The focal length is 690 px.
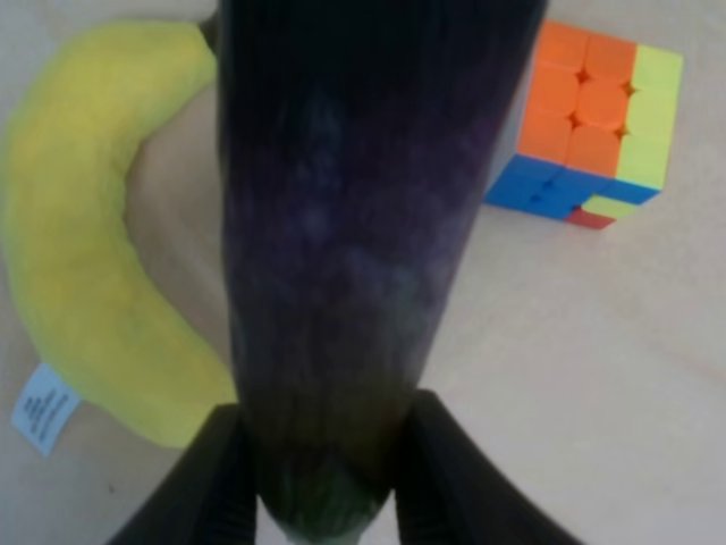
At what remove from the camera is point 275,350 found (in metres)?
0.089

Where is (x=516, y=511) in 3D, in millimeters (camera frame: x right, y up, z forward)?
(17, -26, 82)

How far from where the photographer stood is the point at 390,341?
8.8 cm

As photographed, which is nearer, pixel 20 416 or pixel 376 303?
pixel 376 303

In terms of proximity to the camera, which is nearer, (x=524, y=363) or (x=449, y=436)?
(x=449, y=436)

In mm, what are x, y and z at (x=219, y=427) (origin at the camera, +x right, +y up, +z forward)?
(-23, -22, 109)

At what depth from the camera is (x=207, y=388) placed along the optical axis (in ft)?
0.801

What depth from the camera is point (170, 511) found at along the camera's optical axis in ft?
0.281

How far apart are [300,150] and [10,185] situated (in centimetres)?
20.6

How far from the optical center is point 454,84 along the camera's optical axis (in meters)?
0.065

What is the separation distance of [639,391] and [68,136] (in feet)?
0.792

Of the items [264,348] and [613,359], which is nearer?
[264,348]

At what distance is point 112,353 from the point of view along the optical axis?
236 millimetres

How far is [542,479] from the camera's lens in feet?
0.917

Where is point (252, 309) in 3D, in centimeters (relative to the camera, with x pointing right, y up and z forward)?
(-1.5, -0.3, 8.7)

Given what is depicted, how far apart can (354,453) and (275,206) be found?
4.4 centimetres

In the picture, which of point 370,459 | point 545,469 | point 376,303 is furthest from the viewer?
point 545,469

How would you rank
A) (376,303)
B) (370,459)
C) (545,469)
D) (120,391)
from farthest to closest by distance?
(545,469), (120,391), (370,459), (376,303)

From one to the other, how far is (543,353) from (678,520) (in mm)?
84

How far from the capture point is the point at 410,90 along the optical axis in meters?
0.064

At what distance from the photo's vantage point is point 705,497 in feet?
0.935

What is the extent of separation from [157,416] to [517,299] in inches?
5.91
